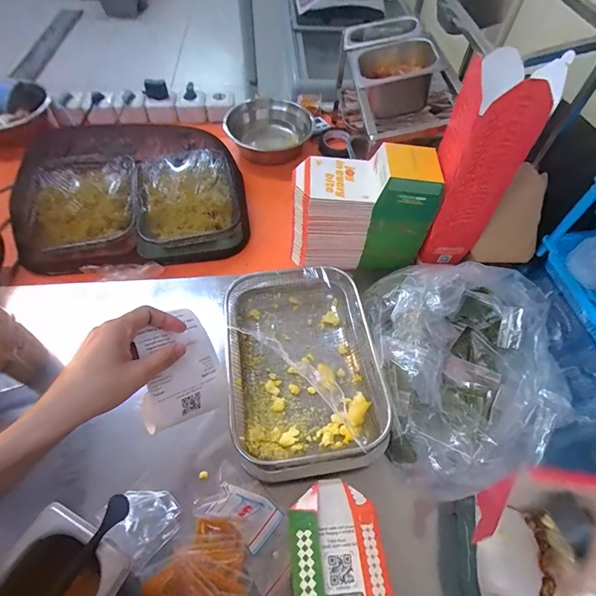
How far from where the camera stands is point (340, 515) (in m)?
0.430

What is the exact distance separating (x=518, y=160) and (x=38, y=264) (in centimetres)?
86.6

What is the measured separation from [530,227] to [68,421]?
74.9cm

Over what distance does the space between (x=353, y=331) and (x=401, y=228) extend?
213 millimetres

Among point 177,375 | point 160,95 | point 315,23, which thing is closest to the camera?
point 177,375

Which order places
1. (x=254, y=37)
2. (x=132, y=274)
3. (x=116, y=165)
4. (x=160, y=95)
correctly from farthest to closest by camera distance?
(x=254, y=37), (x=160, y=95), (x=116, y=165), (x=132, y=274)

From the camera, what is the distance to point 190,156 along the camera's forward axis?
33.09 inches

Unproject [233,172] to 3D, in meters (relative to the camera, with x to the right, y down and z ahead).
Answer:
(-0.160, -0.311, 0.884)

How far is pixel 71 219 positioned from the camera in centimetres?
76.0

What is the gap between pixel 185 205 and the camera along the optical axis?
2.586 feet

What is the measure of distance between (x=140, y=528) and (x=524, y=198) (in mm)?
779

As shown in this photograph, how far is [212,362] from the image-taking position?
0.375 meters

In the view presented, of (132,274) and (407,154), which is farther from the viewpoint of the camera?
(132,274)

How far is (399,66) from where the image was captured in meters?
0.808

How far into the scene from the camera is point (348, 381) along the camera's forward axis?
54.6cm

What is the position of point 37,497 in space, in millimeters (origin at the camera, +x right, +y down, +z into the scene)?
(-325, 249, 443)

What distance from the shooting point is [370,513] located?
0.427m

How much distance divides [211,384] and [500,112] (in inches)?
20.04

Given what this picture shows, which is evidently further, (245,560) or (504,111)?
(504,111)

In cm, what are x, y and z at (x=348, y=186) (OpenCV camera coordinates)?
(8.7, -19.2, 61.2)

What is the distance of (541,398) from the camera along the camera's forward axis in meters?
0.471

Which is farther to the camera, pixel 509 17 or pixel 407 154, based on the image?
pixel 509 17

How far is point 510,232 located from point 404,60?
0.469 meters
